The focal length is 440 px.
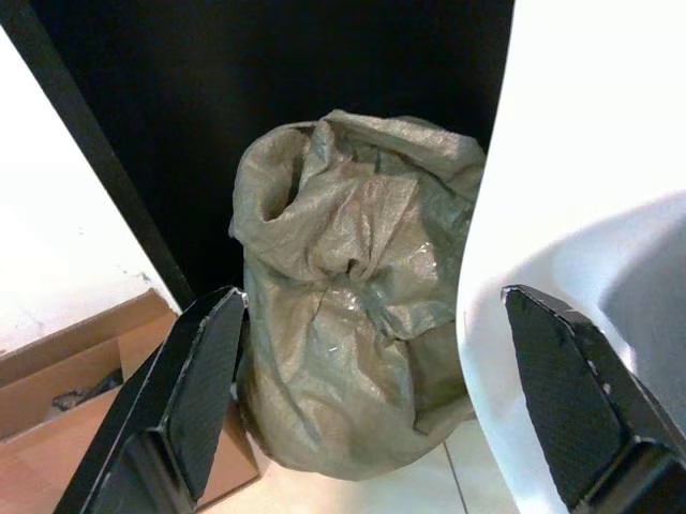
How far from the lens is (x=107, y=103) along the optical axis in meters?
0.490

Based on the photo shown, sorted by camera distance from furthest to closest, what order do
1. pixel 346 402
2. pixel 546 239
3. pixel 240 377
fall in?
pixel 240 377 → pixel 346 402 → pixel 546 239

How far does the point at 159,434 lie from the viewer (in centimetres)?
6.5

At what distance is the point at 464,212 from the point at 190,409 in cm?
47.0

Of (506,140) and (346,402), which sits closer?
(506,140)

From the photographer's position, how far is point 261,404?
2.196ft

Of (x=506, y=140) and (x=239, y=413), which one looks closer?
(x=506, y=140)

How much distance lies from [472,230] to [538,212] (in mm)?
72

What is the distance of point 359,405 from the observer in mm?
585

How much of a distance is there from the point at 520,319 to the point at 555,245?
398 mm

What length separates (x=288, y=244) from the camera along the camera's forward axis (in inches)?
18.02

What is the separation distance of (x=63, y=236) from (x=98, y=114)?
194mm

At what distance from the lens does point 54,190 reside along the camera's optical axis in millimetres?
533

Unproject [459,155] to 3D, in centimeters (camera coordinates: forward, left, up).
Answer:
(44.0, -11.4, 10.4)

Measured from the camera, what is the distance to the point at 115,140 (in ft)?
1.689

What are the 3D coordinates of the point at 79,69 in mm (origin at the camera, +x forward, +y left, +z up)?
(455, 280, 199)

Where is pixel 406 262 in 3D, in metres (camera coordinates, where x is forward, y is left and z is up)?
(0.506, -0.070, -0.006)

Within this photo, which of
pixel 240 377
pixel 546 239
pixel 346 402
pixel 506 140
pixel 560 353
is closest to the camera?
pixel 560 353

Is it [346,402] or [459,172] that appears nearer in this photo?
[459,172]

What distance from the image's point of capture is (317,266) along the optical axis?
50.3 cm

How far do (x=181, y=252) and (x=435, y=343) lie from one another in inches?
15.72

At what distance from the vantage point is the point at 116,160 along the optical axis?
521 mm

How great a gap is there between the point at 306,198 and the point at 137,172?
256 mm
